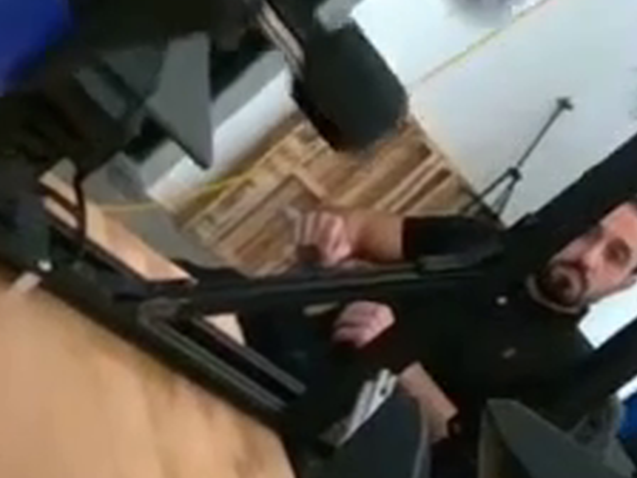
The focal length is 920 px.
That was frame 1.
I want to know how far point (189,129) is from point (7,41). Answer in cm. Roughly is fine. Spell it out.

seventy-eight centimetres

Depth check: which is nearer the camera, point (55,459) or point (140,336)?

point (55,459)

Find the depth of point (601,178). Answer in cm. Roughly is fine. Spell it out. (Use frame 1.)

seventy-seven centimetres

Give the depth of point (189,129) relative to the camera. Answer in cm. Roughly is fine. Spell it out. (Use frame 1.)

one hundred six centimetres

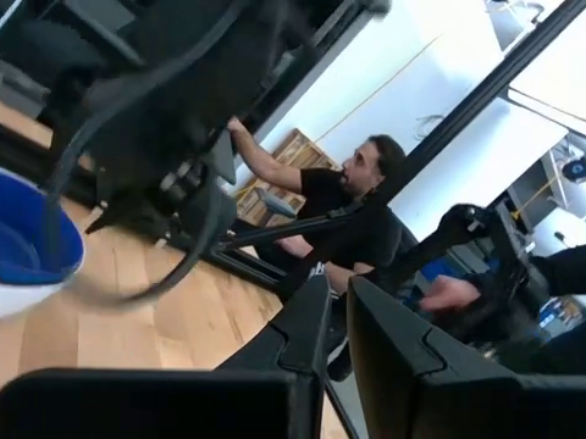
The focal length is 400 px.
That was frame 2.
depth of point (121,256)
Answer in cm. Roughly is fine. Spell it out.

fifty-three centimetres

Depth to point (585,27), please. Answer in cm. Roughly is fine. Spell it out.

two hundred seventy-five centimetres

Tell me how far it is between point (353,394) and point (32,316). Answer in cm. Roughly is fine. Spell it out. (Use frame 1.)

thirty-two centimetres

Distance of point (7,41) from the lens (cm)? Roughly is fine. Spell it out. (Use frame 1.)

twenty-nine centimetres

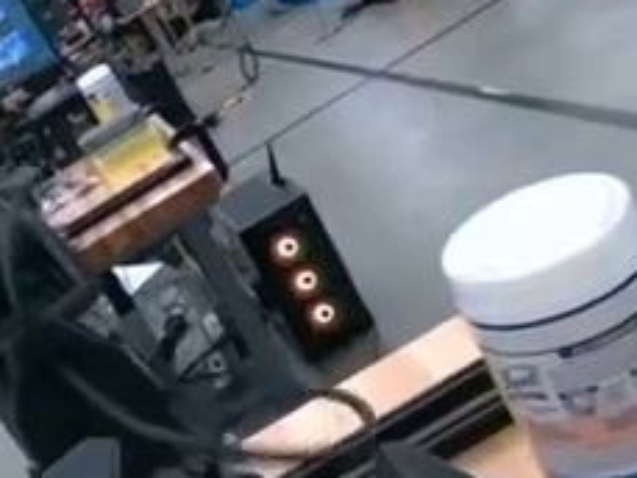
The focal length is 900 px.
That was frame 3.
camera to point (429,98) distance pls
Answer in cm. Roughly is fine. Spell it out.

four hundred forty-five centimetres

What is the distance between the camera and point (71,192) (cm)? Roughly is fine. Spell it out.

two hundred twenty-eight centimetres

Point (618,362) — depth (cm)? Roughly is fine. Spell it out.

forty-nine centimetres

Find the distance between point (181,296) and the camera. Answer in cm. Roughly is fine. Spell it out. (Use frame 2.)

fifty-six centimetres

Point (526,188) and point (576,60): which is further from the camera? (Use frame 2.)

point (526,188)

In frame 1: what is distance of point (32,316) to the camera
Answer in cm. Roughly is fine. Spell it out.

sixty-one centimetres

